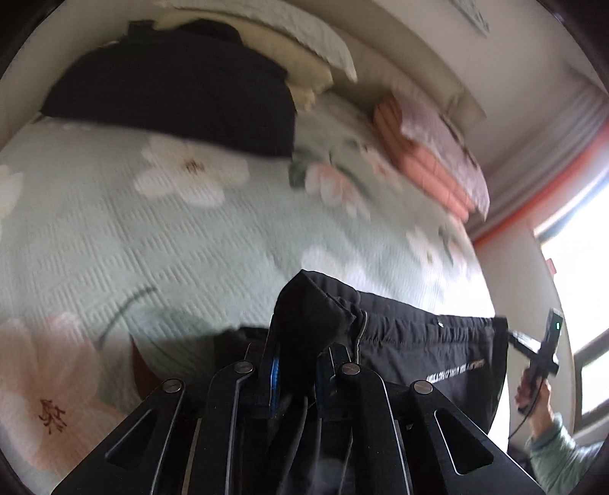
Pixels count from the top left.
Which one is less deep in the scene, the spot at pixel (x=252, y=168) or the spot at pixel (x=473, y=143)?
[A] the spot at pixel (x=473, y=143) [B] the spot at pixel (x=252, y=168)
Answer: [B]
Could you tell me how far apart the spot at pixel (x=252, y=168) and the spot at pixel (x=429, y=213) really are?
[A] 1475mm [B] 1039mm [C] 731mm
Answer: [C]
Give me the range from the camera to the spot at pixel (x=275, y=199).
[A] 760mm [B] 380mm
Answer: [B]
How far does the camera sit from the spot at pixel (x=429, y=213)?
[A] 463mm [B] 150mm [C] 264mm [D] 812mm
Answer: [D]
How far does the spot at pixel (x=473, y=143) sit from the spot at pixel (x=129, y=237)?
[A] 1988mm [B] 4369mm
Answer: [A]
closer to camera: the spot at pixel (x=129, y=237) or the spot at pixel (x=242, y=183)?
[A] the spot at pixel (x=242, y=183) [B] the spot at pixel (x=129, y=237)
Answer: [B]
